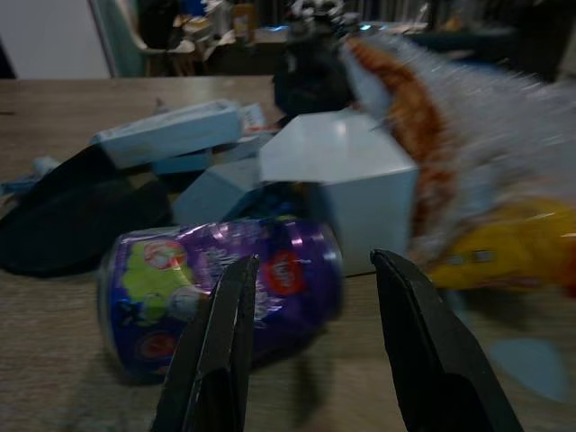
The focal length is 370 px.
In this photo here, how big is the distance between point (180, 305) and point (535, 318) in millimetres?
156

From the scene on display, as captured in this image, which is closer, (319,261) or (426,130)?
(319,261)

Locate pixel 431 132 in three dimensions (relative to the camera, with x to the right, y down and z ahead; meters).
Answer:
(0.074, -0.041, 0.191)

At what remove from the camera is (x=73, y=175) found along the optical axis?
10.67 inches

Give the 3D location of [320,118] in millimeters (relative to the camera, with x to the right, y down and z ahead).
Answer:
(19, -56, 221)

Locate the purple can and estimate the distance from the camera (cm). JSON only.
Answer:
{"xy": [200, 258], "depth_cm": 14.6}

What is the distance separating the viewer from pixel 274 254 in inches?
5.80

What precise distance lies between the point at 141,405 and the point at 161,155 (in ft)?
0.675

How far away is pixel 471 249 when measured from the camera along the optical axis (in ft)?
0.518

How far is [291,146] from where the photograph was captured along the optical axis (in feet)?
0.660

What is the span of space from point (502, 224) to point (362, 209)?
2.28 inches

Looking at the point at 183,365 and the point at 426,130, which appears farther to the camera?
the point at 426,130

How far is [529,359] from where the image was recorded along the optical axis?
154 mm

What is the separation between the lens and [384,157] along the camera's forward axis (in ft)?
0.572

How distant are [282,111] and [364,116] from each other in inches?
6.10

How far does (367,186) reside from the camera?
0.542 feet

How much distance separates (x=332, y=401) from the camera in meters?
0.142

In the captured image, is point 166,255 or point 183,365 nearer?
point 183,365
